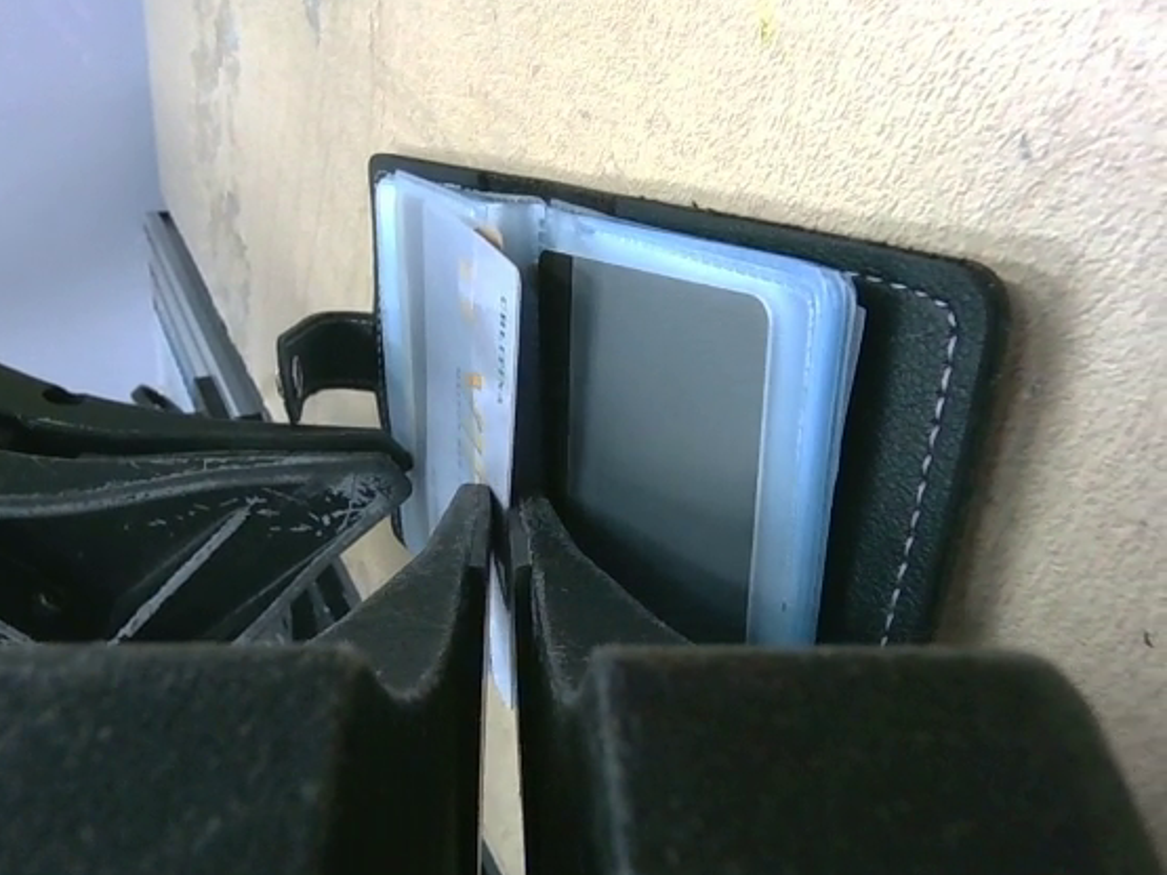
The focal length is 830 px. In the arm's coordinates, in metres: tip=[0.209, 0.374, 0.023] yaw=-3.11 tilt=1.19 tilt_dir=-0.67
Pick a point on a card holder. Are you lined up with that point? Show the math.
Card holder: pixel (936, 312)
Spot straight below the gripper: (557, 489)
Error right in the image ≈ 0.077 m
Error up in the image ≈ 0.043 m
Image right, in the arm's axes = (cos(yaw), sin(yaw)) = (cos(-3.11), sin(-3.11)) = (-1.000, -0.032)
Image up, in the arm's axes = (-sin(yaw), cos(yaw)) = (0.032, -1.000)
Move = error right × image right + error up × image up = 0.077 × (-1.000, -0.032) + 0.043 × (0.032, -1.000) = (-0.076, -0.045) m
Goal = tip + move = (0.209, 0.374) + (-0.076, -0.045) = (0.133, 0.329) m
Distance to move = √((-0.076)² + (-0.045)²) = 0.088 m
Lined up (within 0.02 m)? 0.088 ≥ 0.02, so no
